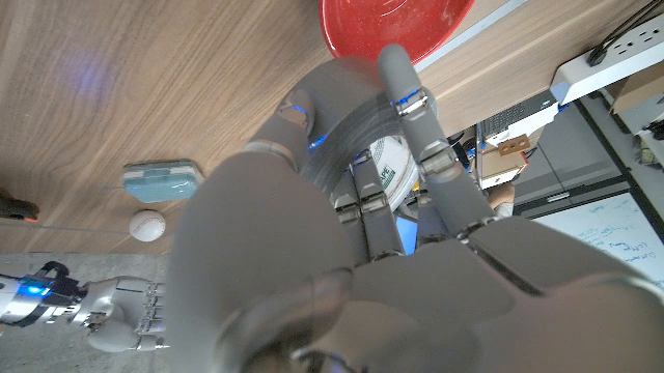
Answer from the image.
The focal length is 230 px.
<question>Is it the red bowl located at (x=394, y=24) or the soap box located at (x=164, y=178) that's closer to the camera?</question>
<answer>red bowl</answer>
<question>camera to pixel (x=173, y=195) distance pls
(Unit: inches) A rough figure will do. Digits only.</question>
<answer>18</answer>
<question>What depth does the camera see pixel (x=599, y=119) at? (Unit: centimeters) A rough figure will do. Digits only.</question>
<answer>158</answer>
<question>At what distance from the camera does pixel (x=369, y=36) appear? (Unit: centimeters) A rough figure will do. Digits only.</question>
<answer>28</answer>
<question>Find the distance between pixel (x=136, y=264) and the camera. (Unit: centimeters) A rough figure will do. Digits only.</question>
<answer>87</answer>
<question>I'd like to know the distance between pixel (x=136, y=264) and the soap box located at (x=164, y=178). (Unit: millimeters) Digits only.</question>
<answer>680</answer>
